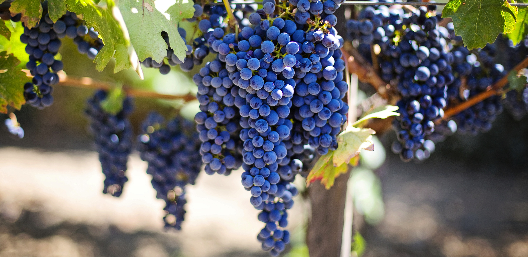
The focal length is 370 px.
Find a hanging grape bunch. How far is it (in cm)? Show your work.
Pixel: (409, 68)
Edge pixels: (395, 9), (422, 149)
Size in the image = sqrt((422 - 395)^2 + (149 - 9)^2) = 143 px
Actual size: about 15.4 cm
Distance = focal length * actual size / size in the image = 370 * 15.4 / 143 = 39.8 cm
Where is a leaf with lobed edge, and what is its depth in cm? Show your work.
Pixel: (347, 149)
Edge pixels: (307, 185), (392, 105)
Size in the image = sqrt((392 - 307)^2 + (185 - 105)^2) = 117 px
Actual size: about 11.0 cm
Distance = focal length * actual size / size in the image = 370 * 11.0 / 117 = 34.8 cm
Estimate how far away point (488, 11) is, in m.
0.348
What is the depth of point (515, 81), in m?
0.408
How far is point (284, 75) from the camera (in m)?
0.316
